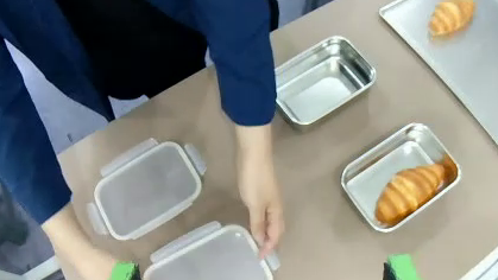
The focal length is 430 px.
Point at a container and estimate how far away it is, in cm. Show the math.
Pixel: (328, 74)
Endpoints: (302, 52), (339, 107)
Size in pixels = sqrt((339 - 302)^2 + (107 - 52)^2) = 66 px
Physical size ≈ 12.4 cm
Depth = focal length * physical size / size in pixels = 430 * 12.4 / 66 = 80.8 cm
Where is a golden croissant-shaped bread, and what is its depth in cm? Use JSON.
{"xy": [452, 14], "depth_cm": 80.4}
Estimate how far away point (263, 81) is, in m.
0.595
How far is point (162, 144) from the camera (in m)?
0.779
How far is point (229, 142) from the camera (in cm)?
78.0
